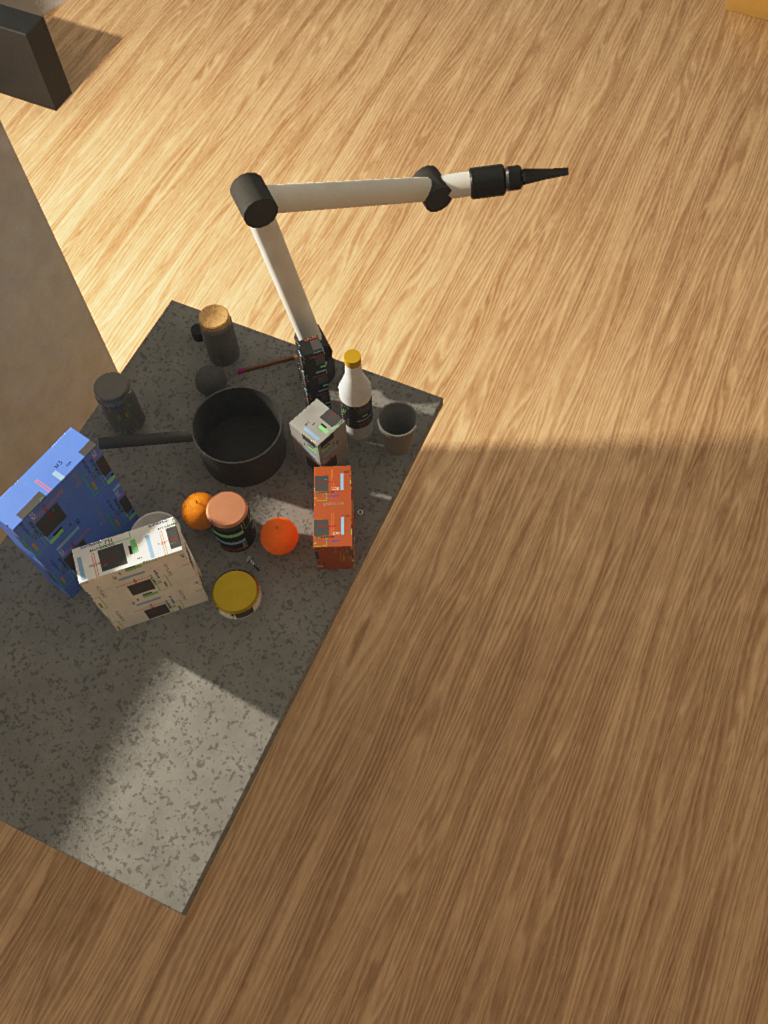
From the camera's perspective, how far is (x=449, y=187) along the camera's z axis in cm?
168.7

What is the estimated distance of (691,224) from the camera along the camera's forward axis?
320.0 cm

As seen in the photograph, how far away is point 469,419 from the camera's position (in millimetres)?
2856

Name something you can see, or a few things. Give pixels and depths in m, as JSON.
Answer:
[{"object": "box", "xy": [319, 436], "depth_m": 1.667}]

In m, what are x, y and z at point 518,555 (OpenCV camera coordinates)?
(0.385, 0.125, 2.644)

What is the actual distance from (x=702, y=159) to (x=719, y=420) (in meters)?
1.121

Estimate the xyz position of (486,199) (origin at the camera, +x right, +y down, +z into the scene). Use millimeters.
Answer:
(363, -1107, 3272)

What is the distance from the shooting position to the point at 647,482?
9.000 ft

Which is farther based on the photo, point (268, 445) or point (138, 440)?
point (268, 445)

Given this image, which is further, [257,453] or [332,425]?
[257,453]

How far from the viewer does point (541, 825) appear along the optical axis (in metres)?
2.308

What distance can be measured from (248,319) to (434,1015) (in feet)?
6.874

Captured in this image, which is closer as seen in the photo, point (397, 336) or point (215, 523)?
point (215, 523)

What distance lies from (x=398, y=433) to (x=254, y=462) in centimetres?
29.7

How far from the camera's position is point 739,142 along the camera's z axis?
337.6 cm

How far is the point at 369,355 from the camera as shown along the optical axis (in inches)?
117.06

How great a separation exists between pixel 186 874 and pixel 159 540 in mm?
527

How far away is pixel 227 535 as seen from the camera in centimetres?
163.3
